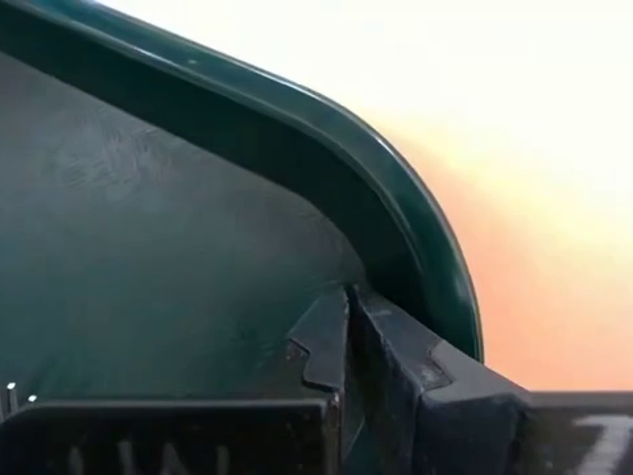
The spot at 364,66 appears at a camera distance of 11.9 centimeters.
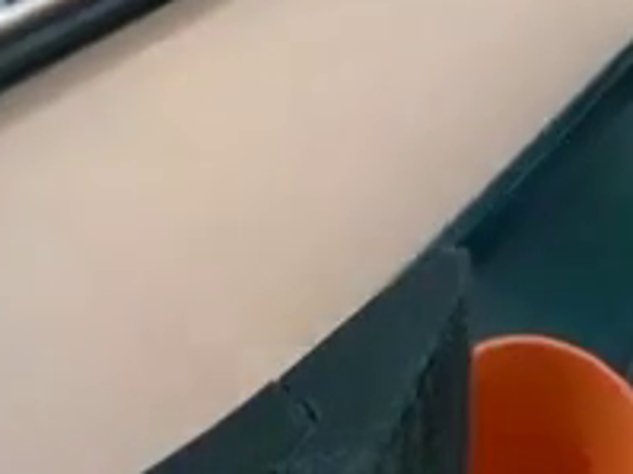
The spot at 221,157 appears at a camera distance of 46.8 centimeters.
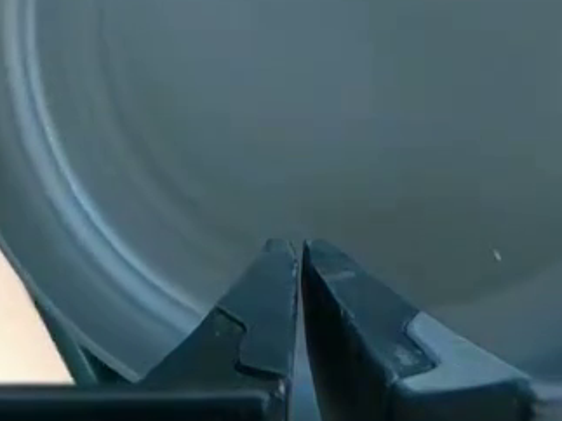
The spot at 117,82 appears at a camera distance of 18.4 centimeters.
